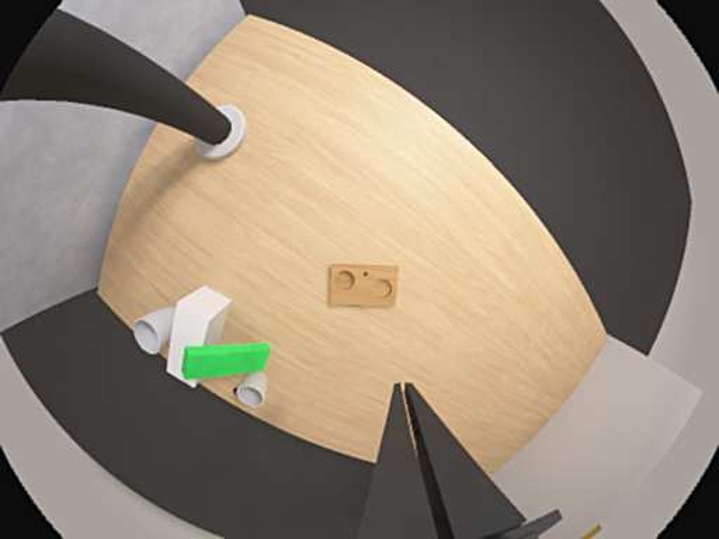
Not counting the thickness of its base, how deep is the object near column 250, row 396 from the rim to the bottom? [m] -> 0.049
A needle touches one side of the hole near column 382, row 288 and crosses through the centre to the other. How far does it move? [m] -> 0.031
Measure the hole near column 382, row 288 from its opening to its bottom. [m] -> 0.007
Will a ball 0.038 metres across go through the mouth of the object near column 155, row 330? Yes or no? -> Yes.
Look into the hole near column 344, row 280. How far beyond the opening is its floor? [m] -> 0.010
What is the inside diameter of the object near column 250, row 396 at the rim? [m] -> 0.045
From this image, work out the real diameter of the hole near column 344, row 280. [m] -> 0.031
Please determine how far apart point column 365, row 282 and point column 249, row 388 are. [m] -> 0.293
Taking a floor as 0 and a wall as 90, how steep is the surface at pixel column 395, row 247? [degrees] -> 0
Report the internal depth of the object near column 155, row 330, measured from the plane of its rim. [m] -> 0.086
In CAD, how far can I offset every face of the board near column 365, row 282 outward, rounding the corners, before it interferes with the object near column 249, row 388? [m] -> 0.188
